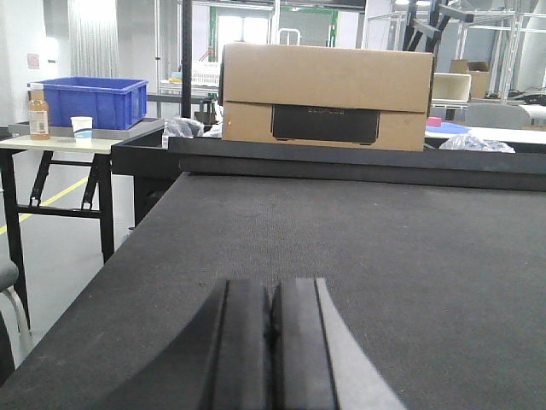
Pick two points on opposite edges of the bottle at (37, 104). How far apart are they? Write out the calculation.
True size ≈ 20.3 cm
Edges: (36, 83), (40, 139)
Apparent size = √((40 − 36)² + (139 − 83)²) = 56 px
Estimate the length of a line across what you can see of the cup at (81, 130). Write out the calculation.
True size ≈ 7.5 cm
Edges: (81, 116), (81, 139)
Apparent size = 139 − 116 = 23 px
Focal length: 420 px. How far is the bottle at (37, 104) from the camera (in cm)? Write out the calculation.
Distance = focal length × true size / apparent size = 420 × 20.3 / 56 = 152.2 cm
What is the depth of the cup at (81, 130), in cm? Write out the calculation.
Distance = focal length × true size / apparent size = 420 × 7.5 / 23 = 137.0 cm
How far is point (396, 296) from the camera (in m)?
0.462
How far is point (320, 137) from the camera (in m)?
0.964
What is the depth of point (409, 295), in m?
0.466
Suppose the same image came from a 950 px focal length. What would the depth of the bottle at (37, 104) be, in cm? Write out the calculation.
Distance = focal length × true size / apparent size = 950 × 20.3 / 56 = 344.4 cm
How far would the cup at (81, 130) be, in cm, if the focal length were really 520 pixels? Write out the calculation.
Distance = focal length × true size / apparent size = 520 × 7.5 / 23 = 169.6 cm
